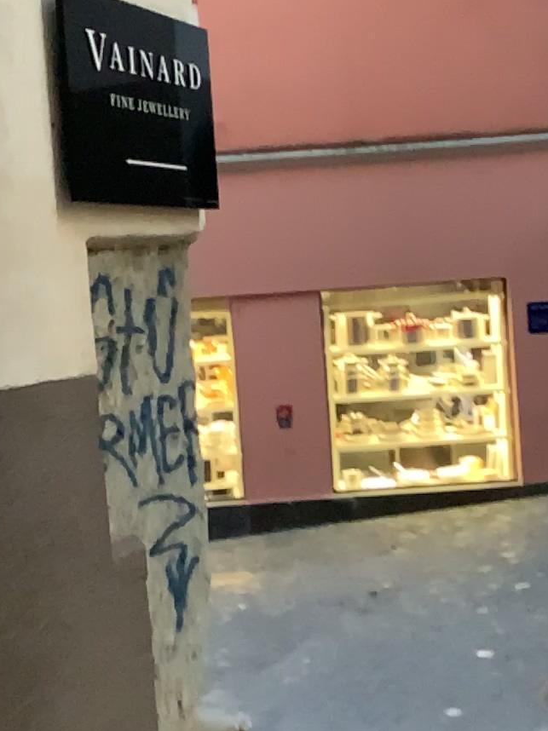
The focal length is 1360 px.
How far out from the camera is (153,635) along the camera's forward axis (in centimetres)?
273

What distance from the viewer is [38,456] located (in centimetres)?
242

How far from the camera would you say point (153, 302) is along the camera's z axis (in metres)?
2.87

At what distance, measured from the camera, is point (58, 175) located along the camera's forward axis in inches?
98.1

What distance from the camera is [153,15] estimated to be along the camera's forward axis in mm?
2810

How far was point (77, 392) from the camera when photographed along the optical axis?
253 centimetres

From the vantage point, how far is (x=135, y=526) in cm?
274
